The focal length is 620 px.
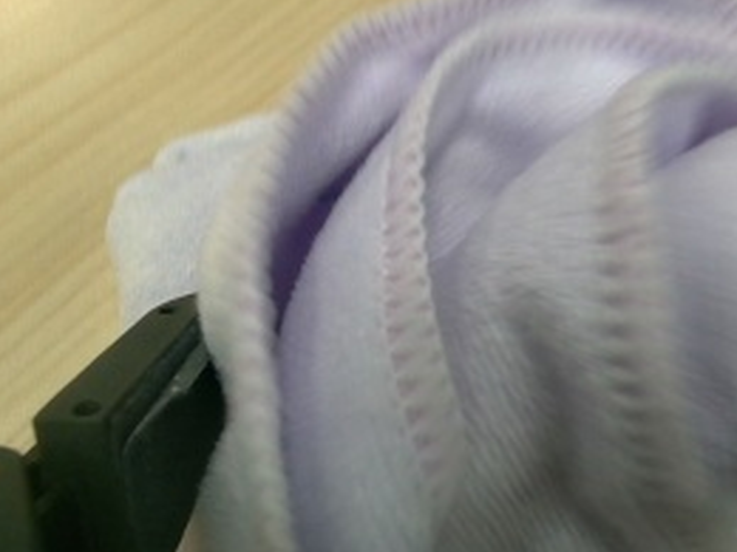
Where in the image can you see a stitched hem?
[418, 227]

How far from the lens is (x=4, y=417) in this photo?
0.535ft

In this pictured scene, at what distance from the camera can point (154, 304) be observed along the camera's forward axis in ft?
0.56

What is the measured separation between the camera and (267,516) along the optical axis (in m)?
0.08

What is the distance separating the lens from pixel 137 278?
17.5cm

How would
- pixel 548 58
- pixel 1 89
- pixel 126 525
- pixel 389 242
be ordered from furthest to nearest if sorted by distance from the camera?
pixel 1 89 → pixel 548 58 → pixel 389 242 → pixel 126 525

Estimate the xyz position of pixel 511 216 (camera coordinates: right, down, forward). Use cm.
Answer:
(2.1, -0.9, 8.8)

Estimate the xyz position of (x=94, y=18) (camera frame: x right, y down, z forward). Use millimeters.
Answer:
(-89, -84, 207)

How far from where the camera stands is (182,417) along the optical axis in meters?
0.08

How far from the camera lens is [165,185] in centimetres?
18.6

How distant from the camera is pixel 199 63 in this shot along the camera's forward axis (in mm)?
205

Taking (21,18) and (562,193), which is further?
(21,18)

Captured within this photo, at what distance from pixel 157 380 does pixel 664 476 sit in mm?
65

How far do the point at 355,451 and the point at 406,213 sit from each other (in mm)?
35

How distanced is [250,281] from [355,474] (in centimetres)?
3.2

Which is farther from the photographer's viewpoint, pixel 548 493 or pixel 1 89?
pixel 1 89

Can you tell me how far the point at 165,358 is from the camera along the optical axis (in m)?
0.08

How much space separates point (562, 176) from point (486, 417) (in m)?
0.04
